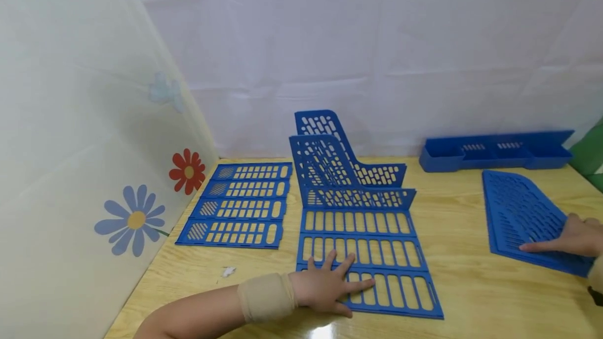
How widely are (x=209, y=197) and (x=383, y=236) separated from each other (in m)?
0.481

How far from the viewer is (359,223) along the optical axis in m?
0.549

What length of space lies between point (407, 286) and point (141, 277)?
553 mm

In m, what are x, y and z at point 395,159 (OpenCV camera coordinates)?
(0.280, -0.034, 0.711)

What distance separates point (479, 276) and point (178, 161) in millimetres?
726

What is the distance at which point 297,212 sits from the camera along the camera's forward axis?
59.3 centimetres

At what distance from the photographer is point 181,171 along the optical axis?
63.4cm

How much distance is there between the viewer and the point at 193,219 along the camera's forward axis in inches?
23.89

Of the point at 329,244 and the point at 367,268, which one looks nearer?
the point at 367,268

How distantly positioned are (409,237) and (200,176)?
0.602 m

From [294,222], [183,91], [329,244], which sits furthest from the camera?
[183,91]

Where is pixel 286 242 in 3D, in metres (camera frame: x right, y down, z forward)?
(-0.034, 0.185, 0.530)

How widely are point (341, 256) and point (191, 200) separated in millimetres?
458

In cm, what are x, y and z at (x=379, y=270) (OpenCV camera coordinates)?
(15.1, 21.7, 45.9)

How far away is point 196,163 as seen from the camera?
0.695 metres

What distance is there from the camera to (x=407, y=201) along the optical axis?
539 millimetres

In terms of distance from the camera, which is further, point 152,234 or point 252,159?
point 252,159

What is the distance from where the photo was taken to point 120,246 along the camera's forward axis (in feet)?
1.472

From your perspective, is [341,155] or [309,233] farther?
[309,233]

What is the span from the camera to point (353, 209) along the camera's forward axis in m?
0.572

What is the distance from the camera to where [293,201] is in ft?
2.059

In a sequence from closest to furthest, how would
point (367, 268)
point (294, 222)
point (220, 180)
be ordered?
point (367, 268) < point (294, 222) < point (220, 180)

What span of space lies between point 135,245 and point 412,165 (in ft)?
2.408
